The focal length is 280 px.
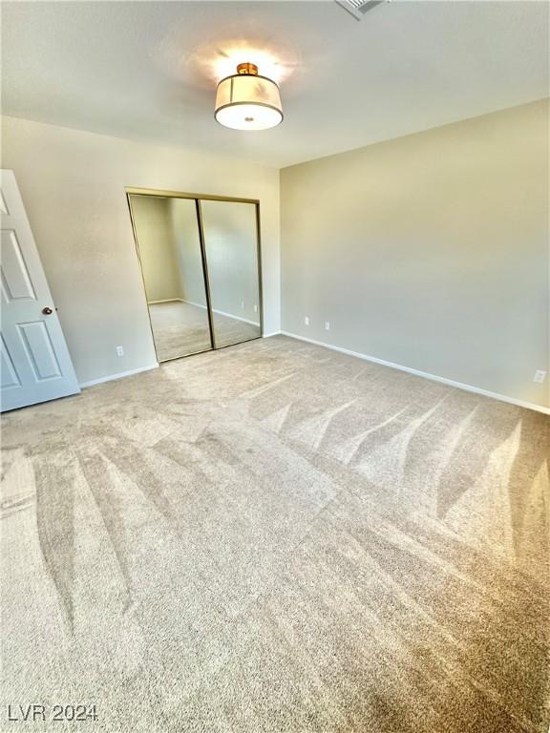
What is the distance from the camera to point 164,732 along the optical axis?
2.99 ft

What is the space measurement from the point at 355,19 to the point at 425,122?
1599mm

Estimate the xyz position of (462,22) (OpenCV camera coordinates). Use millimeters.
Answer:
(887, -1627, 1340)

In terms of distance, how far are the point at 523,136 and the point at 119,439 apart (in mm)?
3993

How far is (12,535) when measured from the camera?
5.07 feet

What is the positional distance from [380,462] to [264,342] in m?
2.85

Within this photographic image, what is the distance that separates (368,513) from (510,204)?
275cm

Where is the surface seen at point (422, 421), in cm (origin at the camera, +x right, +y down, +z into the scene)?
(130, 48, 250)

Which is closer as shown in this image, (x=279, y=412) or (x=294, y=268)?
(x=279, y=412)

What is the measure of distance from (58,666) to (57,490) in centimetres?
102

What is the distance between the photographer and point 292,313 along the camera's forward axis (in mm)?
4629

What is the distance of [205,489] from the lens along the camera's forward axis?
1.83 metres

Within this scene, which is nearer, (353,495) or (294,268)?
(353,495)

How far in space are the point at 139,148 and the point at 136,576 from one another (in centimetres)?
366

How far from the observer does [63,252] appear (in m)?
2.74

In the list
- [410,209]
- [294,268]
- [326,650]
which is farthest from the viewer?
[294,268]

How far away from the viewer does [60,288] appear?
2799mm

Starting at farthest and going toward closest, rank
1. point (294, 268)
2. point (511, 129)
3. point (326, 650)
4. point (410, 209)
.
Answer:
1. point (294, 268)
2. point (410, 209)
3. point (511, 129)
4. point (326, 650)

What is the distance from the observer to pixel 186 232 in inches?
143

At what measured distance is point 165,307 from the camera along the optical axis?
3775 mm

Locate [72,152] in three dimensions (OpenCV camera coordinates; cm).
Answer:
(-184, -195, 257)

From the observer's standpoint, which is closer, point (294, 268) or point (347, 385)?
point (347, 385)

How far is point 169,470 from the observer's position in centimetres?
198
